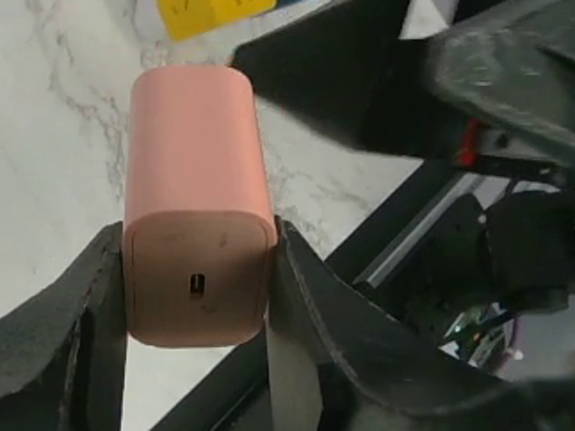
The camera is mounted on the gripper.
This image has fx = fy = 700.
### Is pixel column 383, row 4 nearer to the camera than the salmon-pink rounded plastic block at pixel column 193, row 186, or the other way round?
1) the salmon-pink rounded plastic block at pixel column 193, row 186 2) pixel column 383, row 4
1)

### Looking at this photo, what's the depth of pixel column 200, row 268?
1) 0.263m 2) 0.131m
2)

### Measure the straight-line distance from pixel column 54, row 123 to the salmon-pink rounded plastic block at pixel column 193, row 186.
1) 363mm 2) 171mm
1)

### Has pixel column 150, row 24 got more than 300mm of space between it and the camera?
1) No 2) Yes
2)

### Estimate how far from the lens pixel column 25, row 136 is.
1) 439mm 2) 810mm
1)

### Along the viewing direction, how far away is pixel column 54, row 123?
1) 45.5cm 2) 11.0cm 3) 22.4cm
1)

